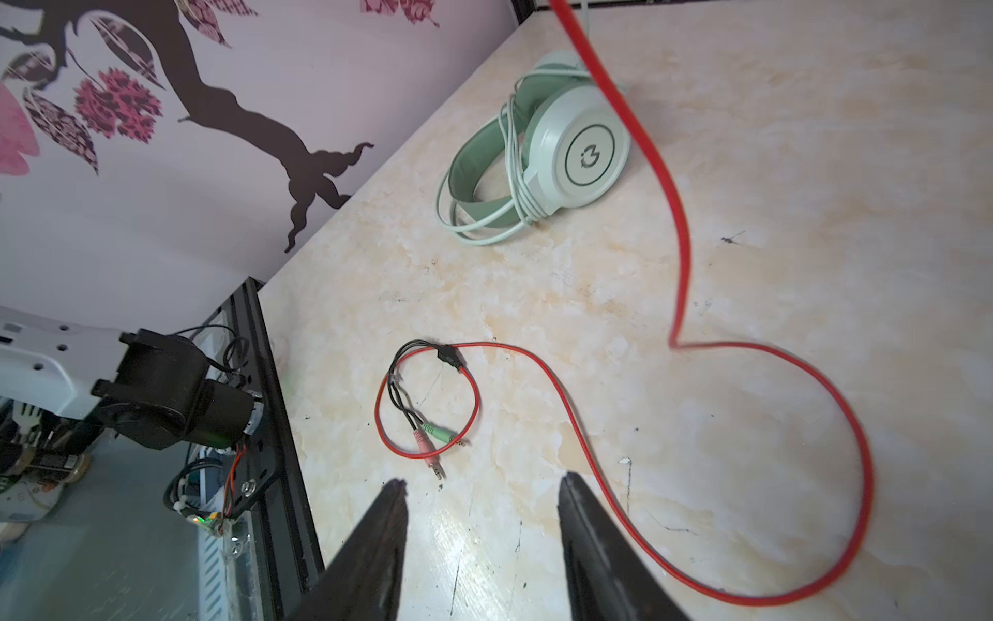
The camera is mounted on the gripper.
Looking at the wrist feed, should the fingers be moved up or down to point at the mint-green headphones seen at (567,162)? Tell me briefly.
Up.
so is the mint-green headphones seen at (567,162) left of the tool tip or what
no
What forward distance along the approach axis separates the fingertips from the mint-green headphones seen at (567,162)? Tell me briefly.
Estimated 26.6 centimeters.
